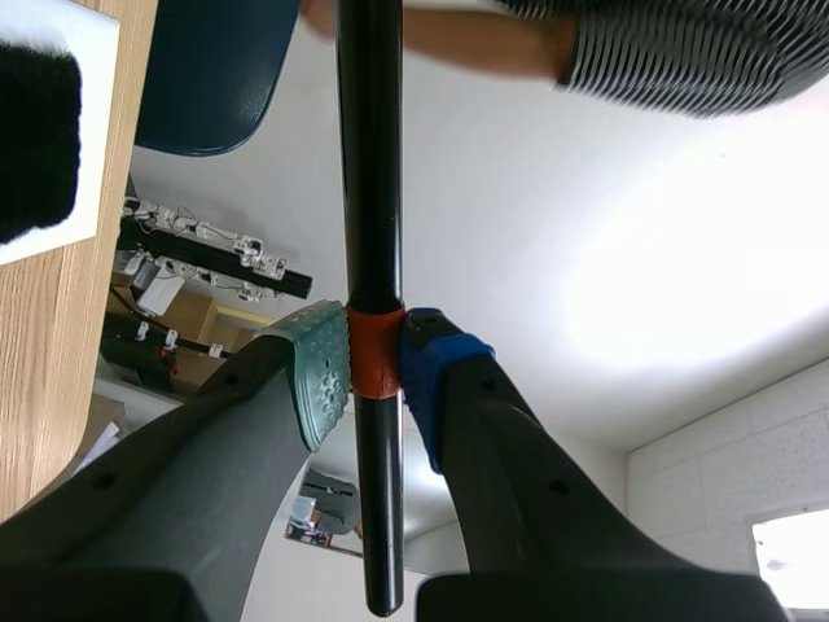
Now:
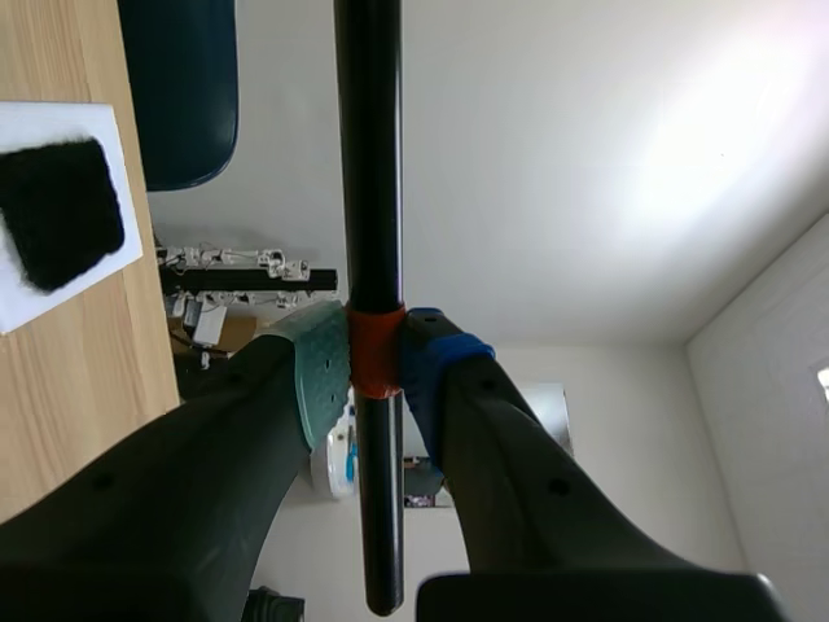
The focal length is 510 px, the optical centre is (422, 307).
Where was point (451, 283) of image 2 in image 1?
hidden
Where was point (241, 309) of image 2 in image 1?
[199, 286]
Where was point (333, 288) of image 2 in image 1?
[303, 295]
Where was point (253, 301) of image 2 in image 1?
[214, 283]
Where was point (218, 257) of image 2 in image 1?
[193, 227]
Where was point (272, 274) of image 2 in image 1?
[245, 262]
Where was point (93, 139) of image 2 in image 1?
[71, 58]
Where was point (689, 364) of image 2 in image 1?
[627, 474]
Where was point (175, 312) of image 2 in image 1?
[127, 270]
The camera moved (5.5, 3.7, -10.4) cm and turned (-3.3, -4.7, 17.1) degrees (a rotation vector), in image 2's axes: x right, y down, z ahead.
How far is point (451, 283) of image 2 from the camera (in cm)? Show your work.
In image 1: hidden, so can't triangulate
Estimated depth ≈ 223.4 cm
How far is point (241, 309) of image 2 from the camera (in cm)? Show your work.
In image 1: (199, 286)
Lens distortion: small
Corrected for the turn = (199, 286) rotated by (3.3, 4.7, -17.1) degrees = (246, 317)
Shift in y = 317 − 309 = 8 px, too small to triangulate
Estimated depth ≈ 229.0 cm
